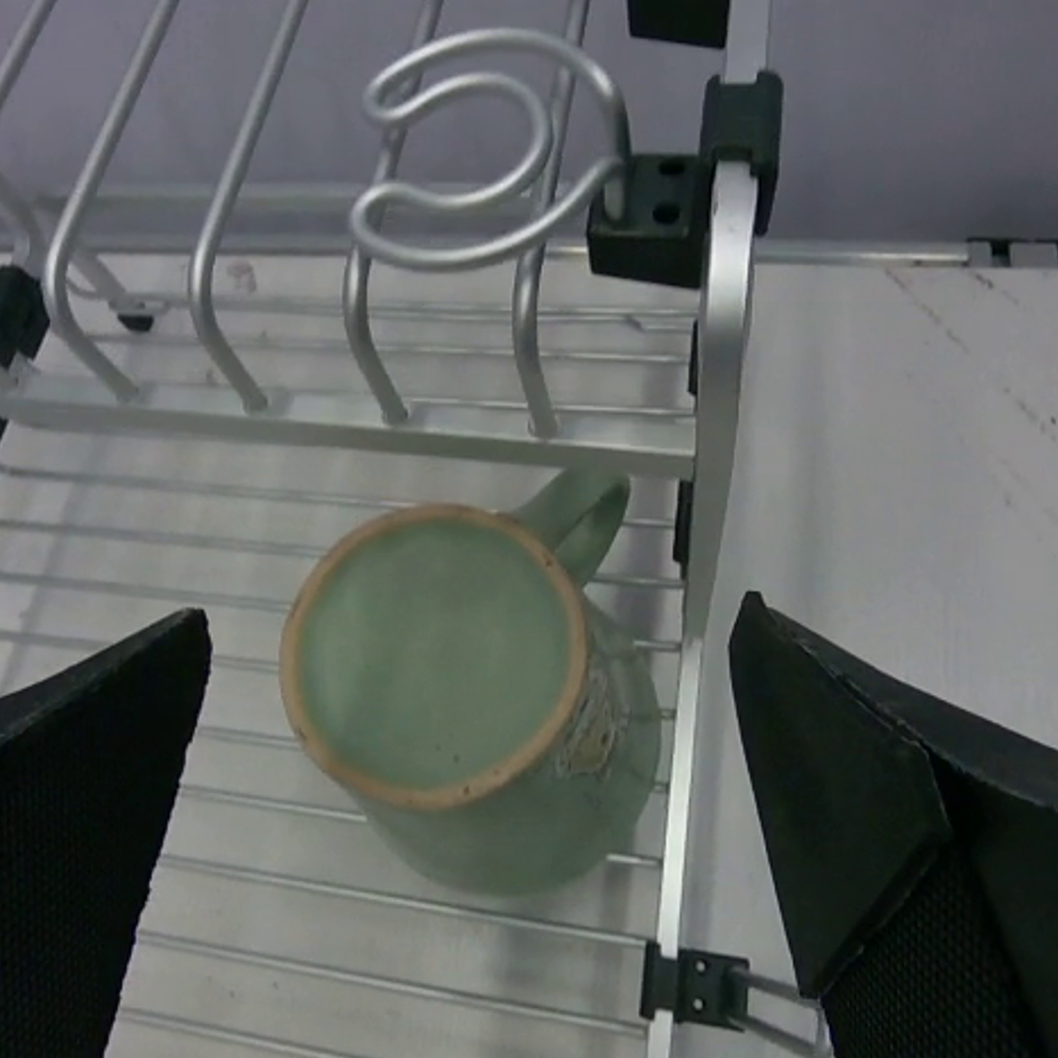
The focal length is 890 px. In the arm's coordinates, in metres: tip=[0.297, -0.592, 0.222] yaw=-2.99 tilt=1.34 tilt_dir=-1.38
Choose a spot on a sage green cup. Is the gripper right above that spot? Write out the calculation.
Sage green cup: pixel (474, 701)
Where the gripper would land: (515, 746)
Gap right in the image ≈ -0.010 m
Gap up in the image ≈ 0.011 m
Image right, in the arm's axes = (cos(yaw), sin(yaw)) = (cos(-2.99), sin(-2.99)) = (-0.989, -0.151)
Image up, in the arm's axes = (-sin(yaw), cos(yaw)) = (0.151, -0.989)
Move = gap right × image right + gap up × image up = -0.010 × (-0.989, -0.151) + 0.011 × (0.151, -0.989) = (0.012, -0.009) m
New position = tip + move = (0.297, -0.592) + (0.012, -0.009) = (0.309, -0.601) m
Length of the move = √(0.012² + (-0.009)²) = 0.015 m
Lined up (within 0.02 m)? 0.015 < 0.02, so yes
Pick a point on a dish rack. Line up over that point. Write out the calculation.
Dish rack: pixel (227, 399)
Where the gripper would land: (515, 746)
Gap right in the image ≈ -0.049 m
Gap up in the image ≈ 0.057 m
Image right, in the arm's axes = (cos(yaw), sin(yaw)) = (cos(-2.99), sin(-2.99)) = (-0.989, -0.151)
Image up, in the arm's axes = (-sin(yaw), cos(yaw)) = (0.151, -0.989)
Move = gap right × image right + gap up × image up = -0.049 × (-0.989, -0.151) + 0.057 × (0.151, -0.989) = (0.057, -0.049) m
New position = tip + move = (0.297, -0.592) + (0.057, -0.049) = (0.354, -0.641) m
Length of the move = √(0.057² + (-0.049)²) = 0.075 m
Lined up before moving (within 0.02 m)? 0.075 ≥ 0.02, so no
